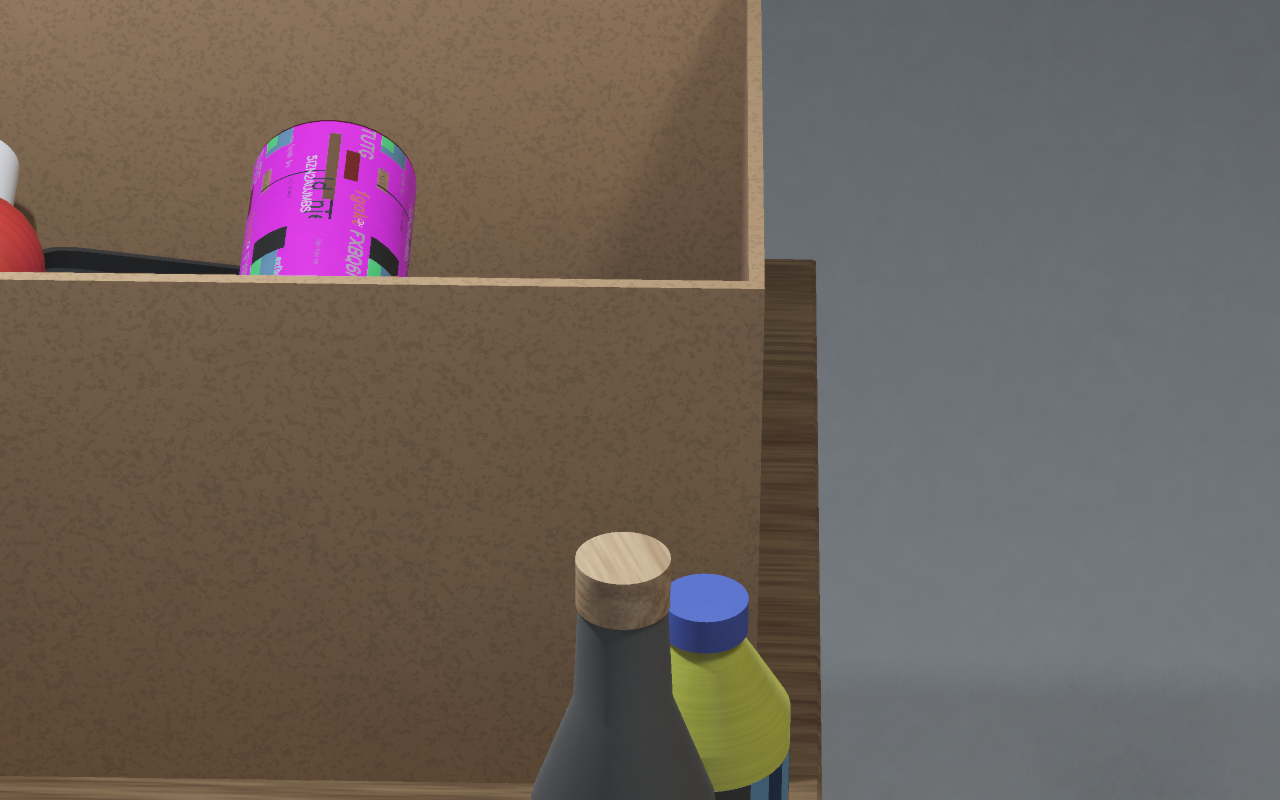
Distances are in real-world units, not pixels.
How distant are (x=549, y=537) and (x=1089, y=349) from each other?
6.312 feet

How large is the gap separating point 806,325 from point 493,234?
17.3 cm

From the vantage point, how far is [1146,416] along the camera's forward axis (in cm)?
323.9

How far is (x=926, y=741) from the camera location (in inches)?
112.21

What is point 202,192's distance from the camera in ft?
5.639

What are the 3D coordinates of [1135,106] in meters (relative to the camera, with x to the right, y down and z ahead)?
(0.469, -0.278, 3.724)

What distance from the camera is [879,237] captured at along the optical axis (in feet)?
11.487

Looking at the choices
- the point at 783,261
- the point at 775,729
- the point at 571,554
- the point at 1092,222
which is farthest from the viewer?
the point at 1092,222

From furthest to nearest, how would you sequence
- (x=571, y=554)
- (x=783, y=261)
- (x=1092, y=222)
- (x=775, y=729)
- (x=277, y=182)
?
(x=1092, y=222)
(x=783, y=261)
(x=277, y=182)
(x=571, y=554)
(x=775, y=729)

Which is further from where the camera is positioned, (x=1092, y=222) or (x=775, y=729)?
(x=1092, y=222)

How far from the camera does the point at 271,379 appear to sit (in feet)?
4.671

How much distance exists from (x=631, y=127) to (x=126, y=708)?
362mm

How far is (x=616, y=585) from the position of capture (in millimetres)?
1218

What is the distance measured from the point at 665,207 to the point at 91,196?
251 mm

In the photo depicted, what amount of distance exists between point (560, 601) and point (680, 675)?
0.125 meters

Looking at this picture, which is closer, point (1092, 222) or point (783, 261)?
point (783, 261)

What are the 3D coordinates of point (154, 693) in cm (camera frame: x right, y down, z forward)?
(-18.5, 11.2, 149.7)

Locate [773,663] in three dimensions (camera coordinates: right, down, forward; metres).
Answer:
(0.054, 0.106, 1.585)

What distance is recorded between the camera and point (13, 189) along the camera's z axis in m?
1.669

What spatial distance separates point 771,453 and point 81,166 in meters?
0.326

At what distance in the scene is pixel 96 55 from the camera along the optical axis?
1685 millimetres

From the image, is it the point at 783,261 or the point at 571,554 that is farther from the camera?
the point at 783,261

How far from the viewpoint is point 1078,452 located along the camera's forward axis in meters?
3.191
